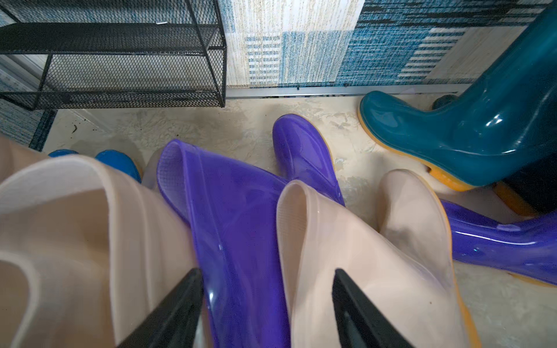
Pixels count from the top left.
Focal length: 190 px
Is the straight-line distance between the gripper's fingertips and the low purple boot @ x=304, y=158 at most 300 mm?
yes
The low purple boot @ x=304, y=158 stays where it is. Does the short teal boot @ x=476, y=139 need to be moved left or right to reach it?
left
